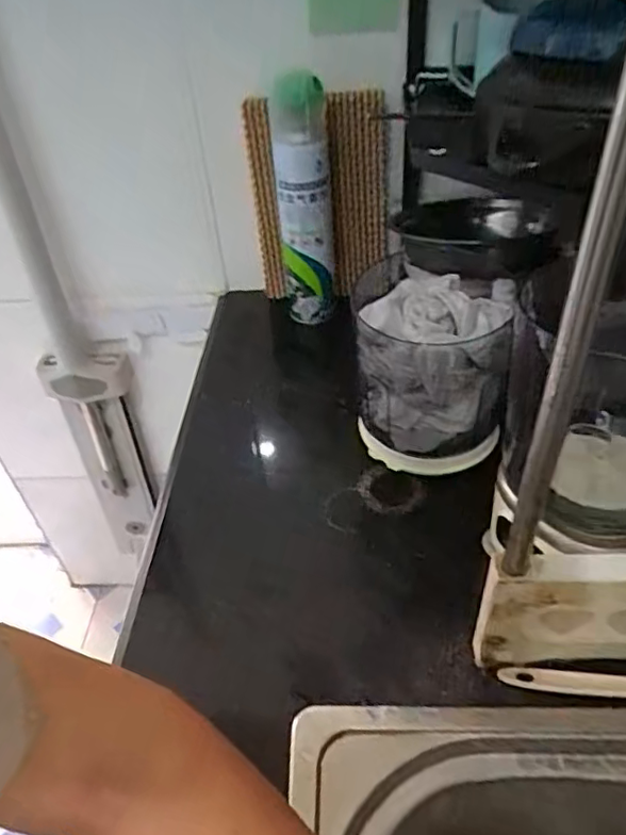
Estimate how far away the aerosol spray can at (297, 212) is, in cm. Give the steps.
Opposite edges: (292, 70), (313, 325)
Real span ≈ 30.5 cm
Span in pixels = √((313 - 292)² + (325 - 70)²) = 256 px
Focal length ≈ 610 px
Distance = focal length × real span / span in pixels = 610 × 30.5 / 256 = 72.7 cm
